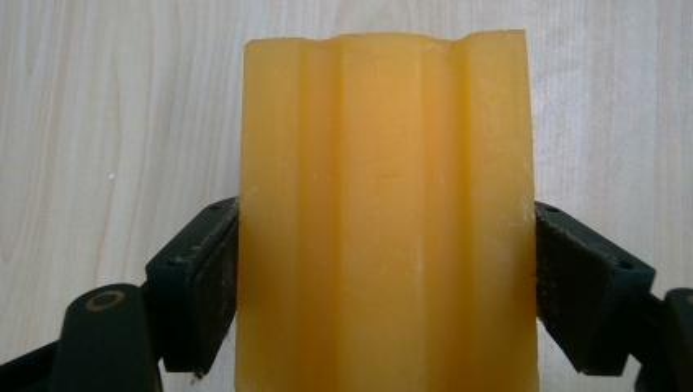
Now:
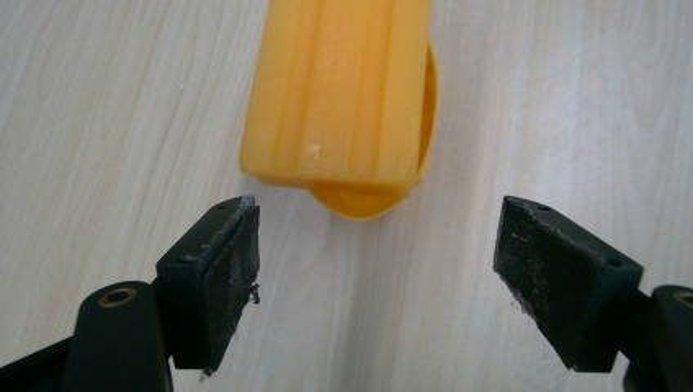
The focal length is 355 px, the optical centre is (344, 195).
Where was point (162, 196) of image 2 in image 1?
hidden
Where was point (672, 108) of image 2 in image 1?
out of view
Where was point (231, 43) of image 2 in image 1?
[172, 106]
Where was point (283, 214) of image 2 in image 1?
hidden
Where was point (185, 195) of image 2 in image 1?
hidden
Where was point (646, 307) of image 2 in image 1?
on the gripper
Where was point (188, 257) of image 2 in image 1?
on the gripper
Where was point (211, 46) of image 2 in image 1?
[144, 112]
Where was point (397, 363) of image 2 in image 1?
out of view
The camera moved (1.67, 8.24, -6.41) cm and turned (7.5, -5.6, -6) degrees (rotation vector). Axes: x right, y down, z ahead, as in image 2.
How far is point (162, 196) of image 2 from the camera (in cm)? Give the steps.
Same point in image 1: hidden, so can't triangulate
Depth by eye: about 24.0 cm
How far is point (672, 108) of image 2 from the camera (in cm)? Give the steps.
Same point in image 1: out of view, so can't triangulate
Depth by eye: about 19.9 cm
